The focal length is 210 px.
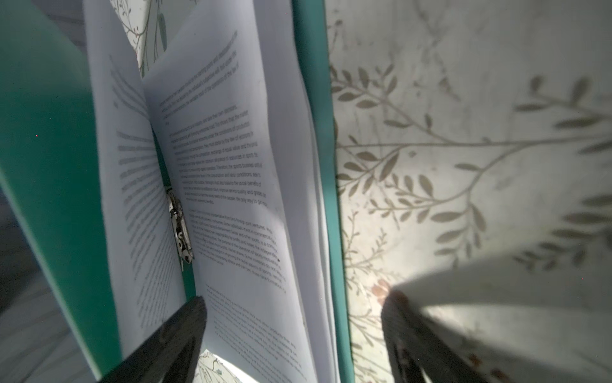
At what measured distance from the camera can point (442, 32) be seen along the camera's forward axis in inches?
2.43

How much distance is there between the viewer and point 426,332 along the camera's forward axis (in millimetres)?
72

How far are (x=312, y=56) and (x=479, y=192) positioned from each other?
0.252 feet

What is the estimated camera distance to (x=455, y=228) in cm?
7.1

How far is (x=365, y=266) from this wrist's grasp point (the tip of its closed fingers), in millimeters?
38

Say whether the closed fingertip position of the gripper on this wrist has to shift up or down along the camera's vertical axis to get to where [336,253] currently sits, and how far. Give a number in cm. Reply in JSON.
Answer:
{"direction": "up", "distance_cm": 1.9}

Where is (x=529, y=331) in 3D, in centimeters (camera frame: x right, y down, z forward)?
(7.0, 4.0, 6.4)

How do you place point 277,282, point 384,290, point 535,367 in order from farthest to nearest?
point 277,282, point 384,290, point 535,367

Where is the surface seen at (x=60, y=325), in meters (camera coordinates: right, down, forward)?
(-0.610, 0.339, 0.557)

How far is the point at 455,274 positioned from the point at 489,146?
4.1cm

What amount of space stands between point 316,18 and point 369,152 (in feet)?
0.179

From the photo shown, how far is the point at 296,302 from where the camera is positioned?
125 mm

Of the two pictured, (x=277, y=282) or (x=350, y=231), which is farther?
(x=277, y=282)

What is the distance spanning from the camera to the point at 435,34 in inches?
2.48

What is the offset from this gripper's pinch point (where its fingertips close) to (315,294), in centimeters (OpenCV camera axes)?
(1.2, 0.4, 2.1)

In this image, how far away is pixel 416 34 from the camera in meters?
0.066

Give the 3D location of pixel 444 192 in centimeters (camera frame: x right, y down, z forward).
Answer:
(4.9, 0.2, 7.1)

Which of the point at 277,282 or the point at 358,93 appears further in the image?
the point at 277,282

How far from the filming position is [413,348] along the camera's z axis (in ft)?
0.246

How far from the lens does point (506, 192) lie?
61mm

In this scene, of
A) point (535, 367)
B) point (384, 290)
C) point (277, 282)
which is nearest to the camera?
point (535, 367)

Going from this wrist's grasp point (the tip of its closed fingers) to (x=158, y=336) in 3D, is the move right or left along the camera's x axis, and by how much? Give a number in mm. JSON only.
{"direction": "left", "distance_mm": 43}

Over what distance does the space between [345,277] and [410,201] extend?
0.051 meters

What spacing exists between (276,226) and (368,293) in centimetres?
5.5

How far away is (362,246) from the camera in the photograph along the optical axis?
97mm

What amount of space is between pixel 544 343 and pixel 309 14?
0.427ft

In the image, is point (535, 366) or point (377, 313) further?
point (377, 313)
